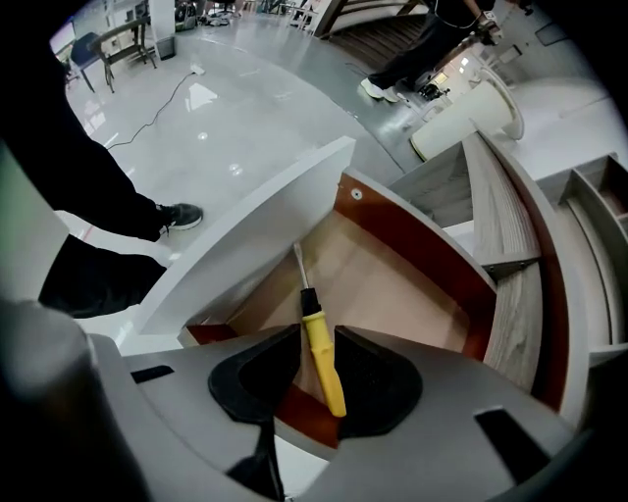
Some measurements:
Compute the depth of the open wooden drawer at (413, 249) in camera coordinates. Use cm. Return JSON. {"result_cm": 13.5}
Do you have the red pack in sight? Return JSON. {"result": false}
